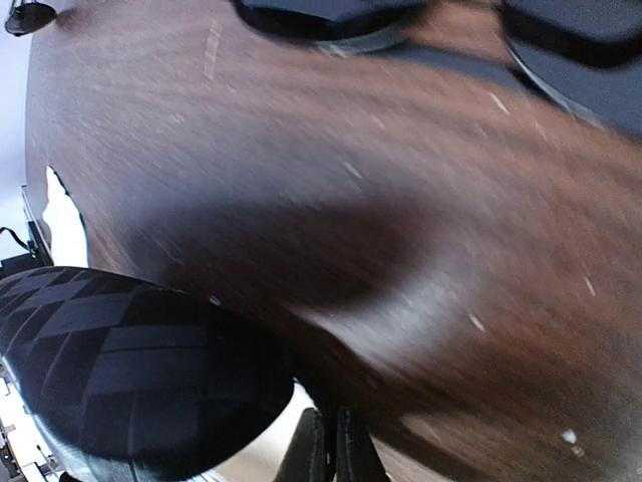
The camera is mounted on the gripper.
> I need to know which is nearer the camera, the surface at (145, 202) or the surface at (462, 129).
[a] the surface at (145, 202)
[b] the surface at (462, 129)
[b] the surface at (462, 129)
> I need to know which is nearer the camera, the surface at (312, 398) or the surface at (306, 90).
[a] the surface at (312, 398)
[b] the surface at (306, 90)
[b] the surface at (306, 90)
> I need to know which is nearer the camera, the surface at (557, 14) or the surface at (48, 113).
[a] the surface at (48, 113)
[b] the surface at (557, 14)
[b] the surface at (557, 14)
> Tell me how far into the scene the surface at (292, 192) sits, measured from the camera.
[a] 8.9 centimetres
[b] 2.3 centimetres
[c] 4.6 centimetres
[a] 8.9 centimetres
> Kindly provide the distance between the surface at (292, 192) and the surface at (462, 129).
[a] 4.6 centimetres
[b] 2.4 centimetres
[a] 4.6 centimetres
